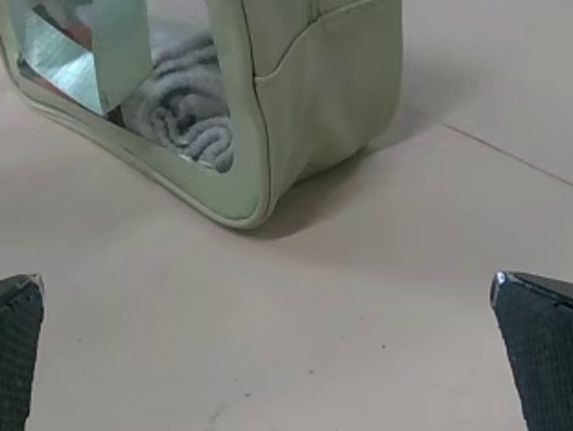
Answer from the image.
Order point <223, 6> and point <24, 326> by distance to the camera: which is closest? Answer: point <24, 326>
Order point <273, 2> and point <61, 61> by distance to the camera: which is closest? Answer: point <273, 2>
Order point <174, 354> and point <177, 70> by distance to the camera: which is closest? Answer: point <174, 354>
How long would a straight line from point <174, 354> to point <223, 6> be? Answer: about 0.123 m
Find out if point <179, 343> is farther than 0.12 m from the camera Answer: yes
